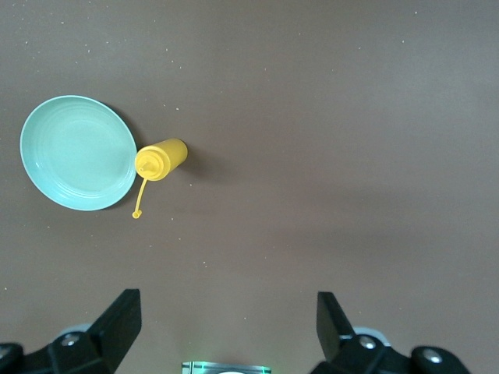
Operator: Give me the side offset to the yellow squeeze bottle, measured from the fingertips.
Robot: Relative to the jaws, the side-to-side position of the yellow squeeze bottle is 10.7 centimetres to the left.
Operator: The yellow squeeze bottle — how far ahead of the fingertips along the approach axis?
Robot: Looking down the gripper's axis, the fingertips are behind the yellow squeeze bottle by 23.7 centimetres.
Operator: Should the arm shift up or down, in the image from its camera, to be aimed at the yellow squeeze bottle?
Robot: As shown by the wrist cam, the gripper reaches the yellow squeeze bottle in aim by moving up.
